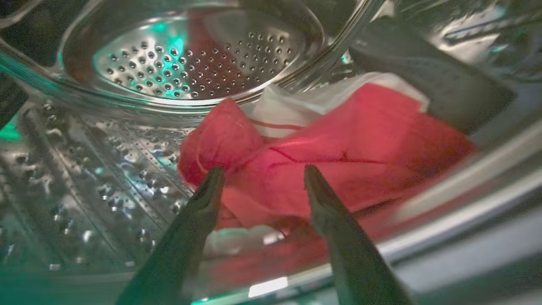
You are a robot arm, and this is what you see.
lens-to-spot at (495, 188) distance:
88 mm.
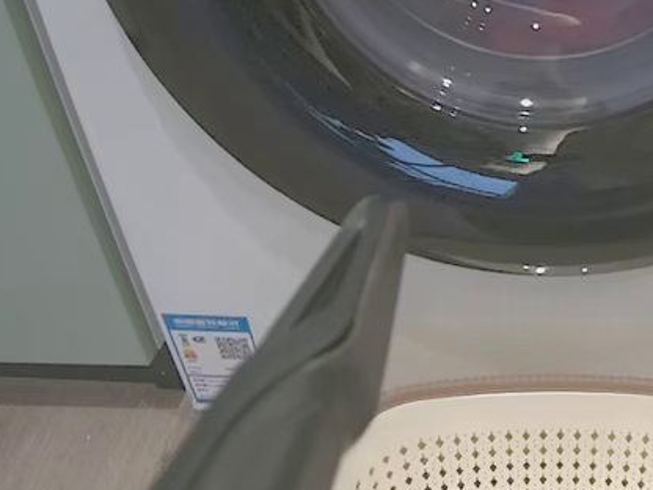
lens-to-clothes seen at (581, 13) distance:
434 mm.
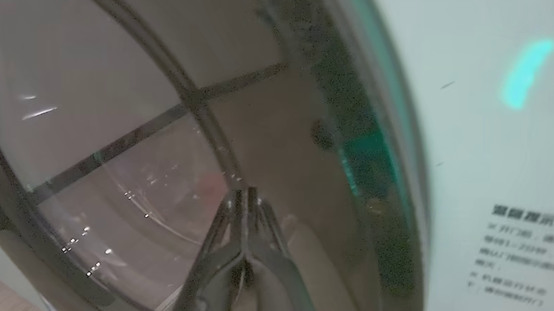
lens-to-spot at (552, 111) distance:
108 mm.
